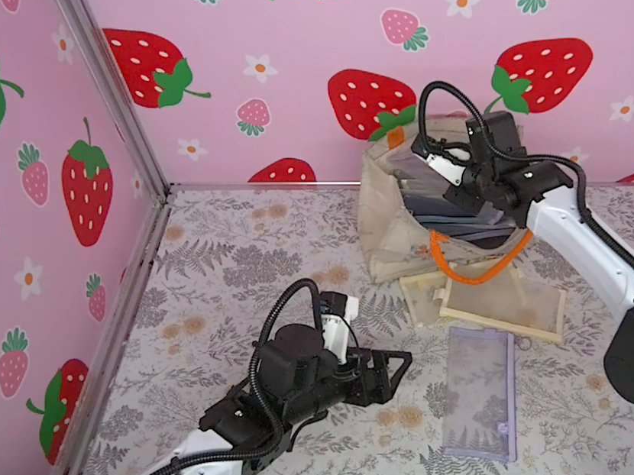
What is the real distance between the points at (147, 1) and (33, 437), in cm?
72.6
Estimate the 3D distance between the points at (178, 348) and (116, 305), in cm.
20.7
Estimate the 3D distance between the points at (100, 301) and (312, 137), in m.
0.521
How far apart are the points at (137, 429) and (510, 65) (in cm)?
91.2
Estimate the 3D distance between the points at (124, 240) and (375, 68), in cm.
64.7
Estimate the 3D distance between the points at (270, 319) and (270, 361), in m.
0.045
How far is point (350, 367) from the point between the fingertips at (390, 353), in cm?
10.6
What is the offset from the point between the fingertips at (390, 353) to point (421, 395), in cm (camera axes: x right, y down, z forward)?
5.0, 9.5, 12.9
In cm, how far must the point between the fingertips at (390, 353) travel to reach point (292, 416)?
19.3
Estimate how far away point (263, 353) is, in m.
0.608
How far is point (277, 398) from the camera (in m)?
0.614
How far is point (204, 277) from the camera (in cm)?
108.6
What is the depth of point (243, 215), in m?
1.189
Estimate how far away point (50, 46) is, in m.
0.907
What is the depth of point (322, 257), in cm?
112.2
